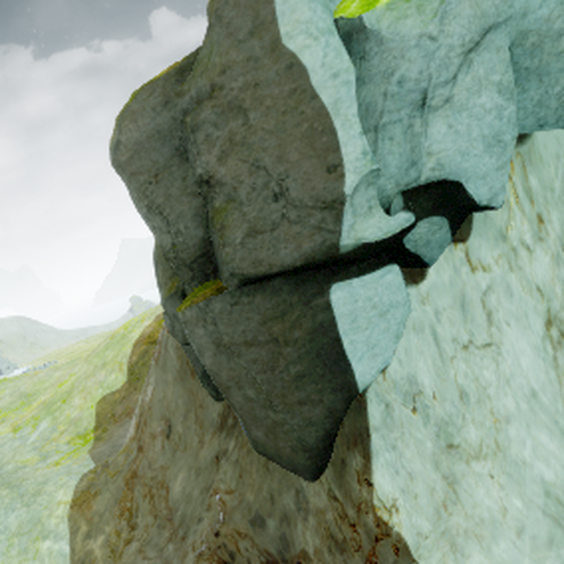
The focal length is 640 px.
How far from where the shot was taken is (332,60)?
1392cm

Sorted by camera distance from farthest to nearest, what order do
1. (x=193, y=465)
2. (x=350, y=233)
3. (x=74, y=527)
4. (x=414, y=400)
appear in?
1. (x=74, y=527)
2. (x=193, y=465)
3. (x=414, y=400)
4. (x=350, y=233)

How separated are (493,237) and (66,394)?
23957 millimetres

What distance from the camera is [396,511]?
14653 millimetres

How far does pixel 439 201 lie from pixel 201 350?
623cm

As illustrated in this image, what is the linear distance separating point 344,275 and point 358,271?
0.33m

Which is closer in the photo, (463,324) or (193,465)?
(463,324)

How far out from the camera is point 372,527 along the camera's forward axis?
48.4ft

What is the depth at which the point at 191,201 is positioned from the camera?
50.9ft

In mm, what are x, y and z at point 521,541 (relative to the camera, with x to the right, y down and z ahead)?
(5081, 5574, 13424)

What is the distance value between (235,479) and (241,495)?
447mm

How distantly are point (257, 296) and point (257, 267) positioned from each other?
30.3 inches

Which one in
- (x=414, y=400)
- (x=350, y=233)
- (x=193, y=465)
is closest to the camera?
(x=350, y=233)

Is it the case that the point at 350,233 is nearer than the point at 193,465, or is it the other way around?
the point at 350,233

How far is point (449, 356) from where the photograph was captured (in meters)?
14.9

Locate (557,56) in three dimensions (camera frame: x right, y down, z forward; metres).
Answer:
(5.18, -4.16, 13.63)

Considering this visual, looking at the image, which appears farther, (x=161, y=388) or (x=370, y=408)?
(x=161, y=388)

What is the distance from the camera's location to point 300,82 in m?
14.1

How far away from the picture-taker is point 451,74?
43.1ft

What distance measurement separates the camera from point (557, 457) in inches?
540

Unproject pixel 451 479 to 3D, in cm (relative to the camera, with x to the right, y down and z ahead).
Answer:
(379, 450, 1421)

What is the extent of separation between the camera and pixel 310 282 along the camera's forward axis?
15.0 meters

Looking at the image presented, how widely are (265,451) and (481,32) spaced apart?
33.1 feet
